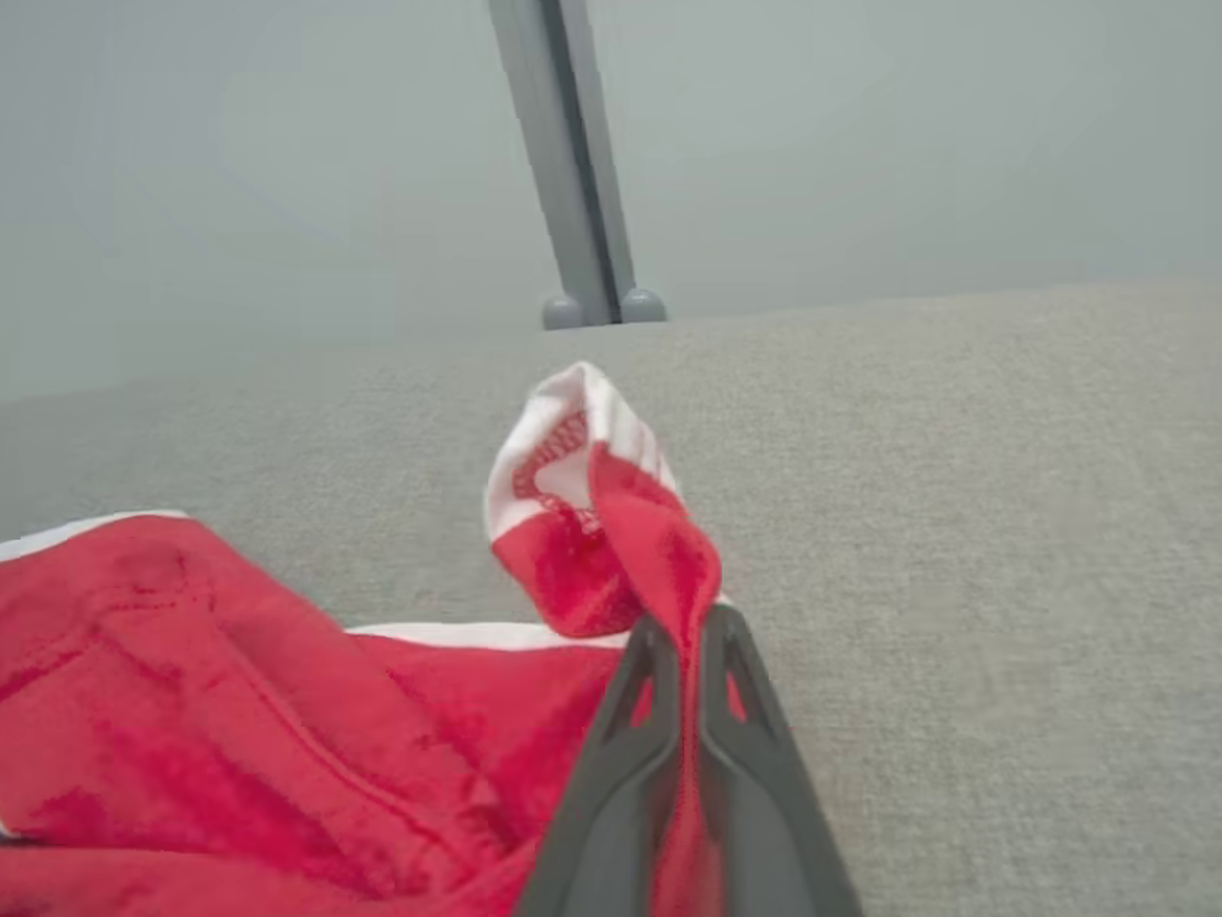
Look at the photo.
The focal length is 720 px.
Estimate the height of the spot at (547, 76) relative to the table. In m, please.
0.031
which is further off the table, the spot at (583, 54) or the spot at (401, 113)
spot at (583, 54)
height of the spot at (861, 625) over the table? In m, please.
0.000
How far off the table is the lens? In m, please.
0.145
